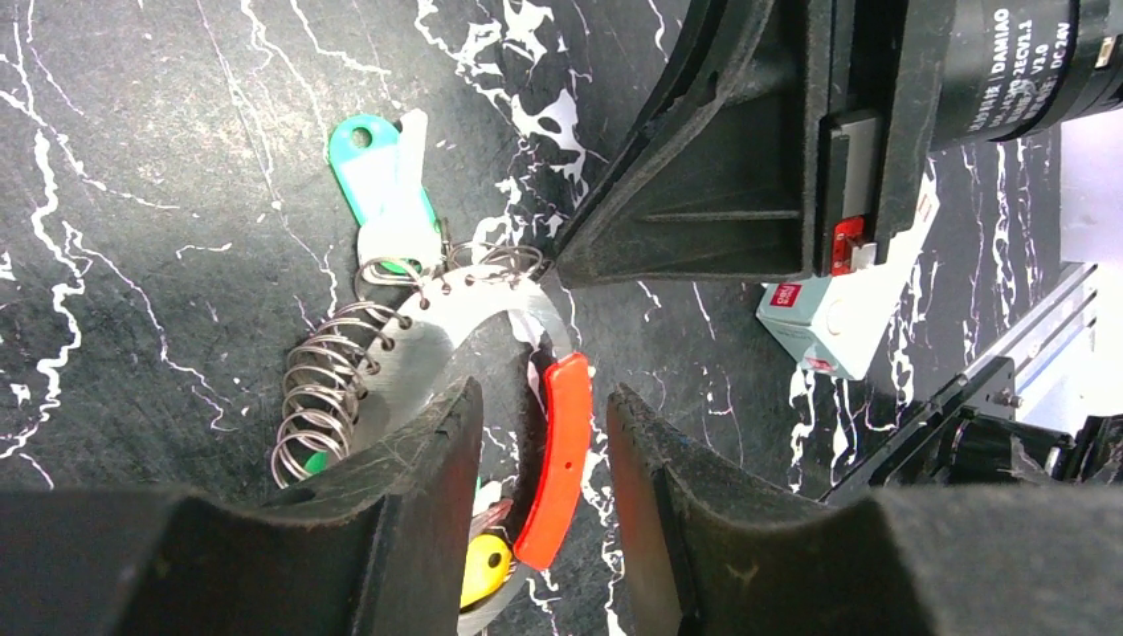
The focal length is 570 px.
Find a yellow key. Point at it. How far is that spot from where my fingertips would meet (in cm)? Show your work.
Where the fingertips would meet: at (541, 392), depth ≈ 14.9 cm
Yellow key: at (489, 553), depth ≈ 20.9 cm
Ahead = object depth - fingertip depth = 20.9 - 14.9 = 6.0 cm
Right of the fingertips ≈ -2.0 cm
Down from the fingertips ≈ 6.6 cm
Total distance = sqrt(ahead^2 + right^2 + down^2) = sqrt(6.0^2 + (-2.0)^2 + 6.6^2) = 9.1 cm
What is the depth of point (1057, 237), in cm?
49.5
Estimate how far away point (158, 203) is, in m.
0.146
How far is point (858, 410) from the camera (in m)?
0.346
